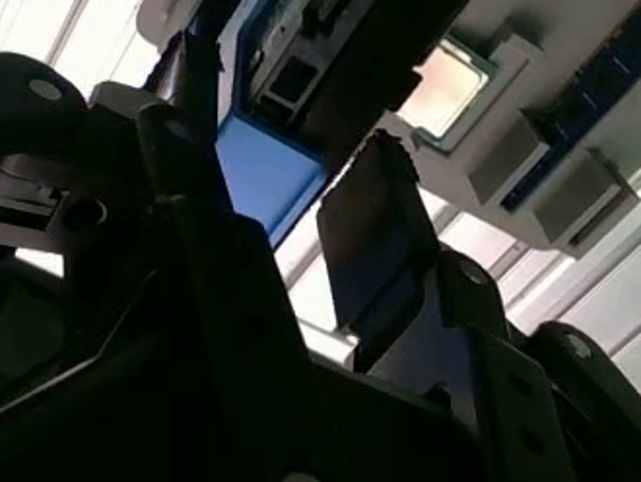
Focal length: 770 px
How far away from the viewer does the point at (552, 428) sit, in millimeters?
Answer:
93 millimeters.
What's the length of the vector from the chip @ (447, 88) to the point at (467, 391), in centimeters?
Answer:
21.2 centimeters.
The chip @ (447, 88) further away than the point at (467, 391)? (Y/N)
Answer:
Y.
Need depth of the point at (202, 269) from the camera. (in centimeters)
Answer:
8.3 centimeters.
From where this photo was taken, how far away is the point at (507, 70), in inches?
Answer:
11.5 inches.
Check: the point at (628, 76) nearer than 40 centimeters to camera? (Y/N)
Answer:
Y.
